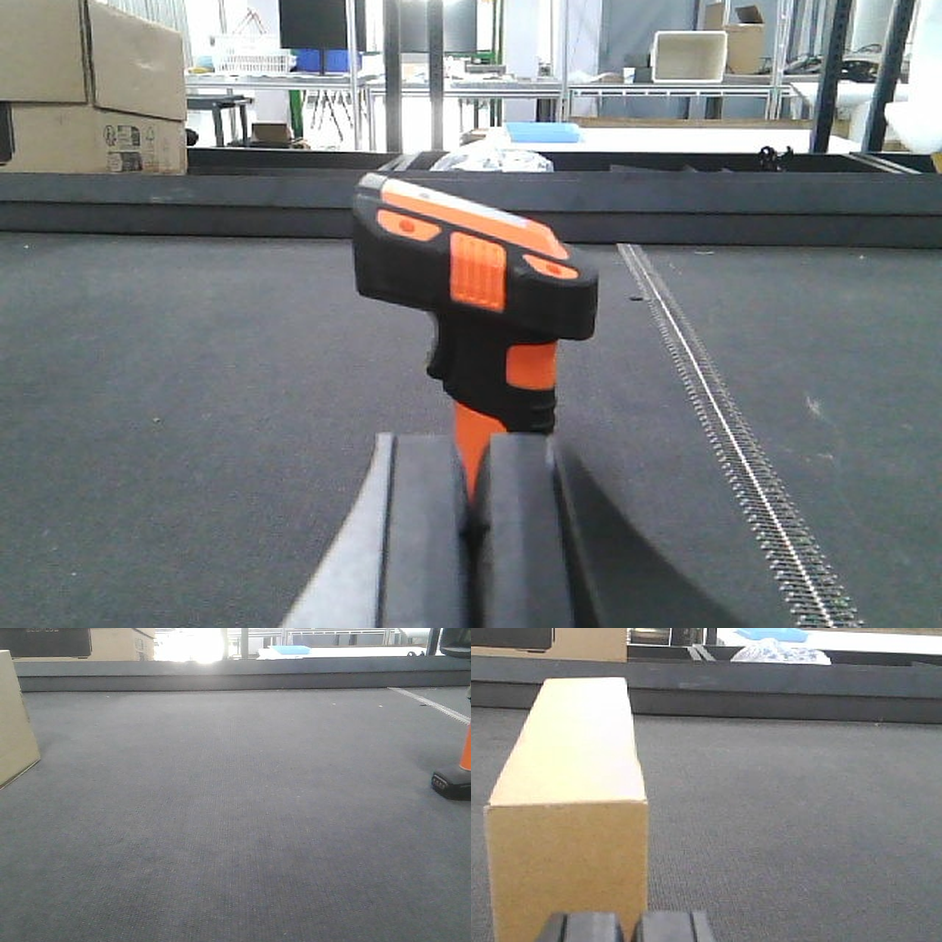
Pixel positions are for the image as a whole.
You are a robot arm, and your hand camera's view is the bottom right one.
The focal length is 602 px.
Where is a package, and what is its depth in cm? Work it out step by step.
Pixel: (570, 819)
Opposite edges: (484, 834), (647, 819)
Size in the image = √((647 - 484)² + (834 - 819)²) = 164 px
Physical size ≈ 5.6 cm
Depth = focal length × physical size / size in the image = 602 × 5.6 / 164 = 20.6 cm
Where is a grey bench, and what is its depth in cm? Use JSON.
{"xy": [852, 867], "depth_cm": 48.7}
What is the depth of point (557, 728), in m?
0.29
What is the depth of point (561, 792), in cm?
21.1
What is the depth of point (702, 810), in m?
0.58
